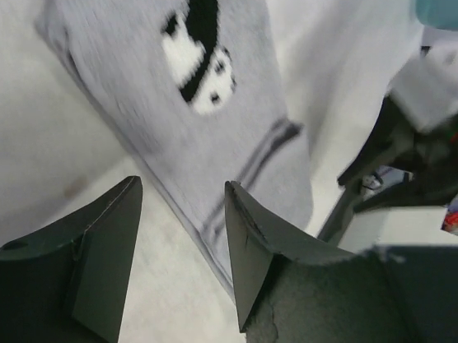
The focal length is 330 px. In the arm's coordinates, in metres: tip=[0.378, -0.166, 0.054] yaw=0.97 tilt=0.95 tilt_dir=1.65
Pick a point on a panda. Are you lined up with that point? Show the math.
Panda: at (198, 62)
Going straight down, the gripper lands at: (134, 165)
Gap right in the picture ≈ 0.050 m
Gap up in the picture ≈ 0.050 m
Picture right, in the arm's axes = (cos(yaw), sin(yaw)) = (cos(0.97), sin(0.97)) = (0.565, 0.825)
Picture up, in the arm's axes = (-sin(yaw), cos(yaw)) = (-0.825, 0.565)
Move = gap right * picture right + gap up * picture up = 0.050 * (0.565, 0.825) + 0.050 * (-0.825, 0.565) = (-0.013, 0.070) m
Target = tip + move = (0.378, -0.166) + (-0.013, 0.070) = (0.365, -0.096) m
Distance to move = sqrt((-0.013)^2 + 0.070^2) = 0.071 m
Lined up (within 0.02 m)? 0.071 >= 0.02, so no
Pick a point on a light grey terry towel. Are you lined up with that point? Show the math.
Light grey terry towel: at (158, 30)
Going straight down, the gripper lands at: (134, 165)
Gap right in the picture ≈ 0.018 m
Gap up in the picture ≈ 0.067 m
Picture right, in the arm's axes = (cos(yaw), sin(yaw)) = (cos(0.97), sin(0.97)) = (0.565, 0.825)
Picture up, in the arm's axes = (-sin(yaw), cos(yaw)) = (-0.825, 0.565)
Move = gap right * picture right + gap up * picture up = 0.018 * (0.565, 0.825) + 0.067 * (-0.825, 0.565) = (-0.045, 0.053) m
Target = tip + move = (0.378, -0.166) + (-0.045, 0.053) = (0.333, -0.113) m
Distance to move = sqrt((-0.045)^2 + 0.053^2) = 0.070 m
Lined up (within 0.02 m)? 0.070 >= 0.02, so no
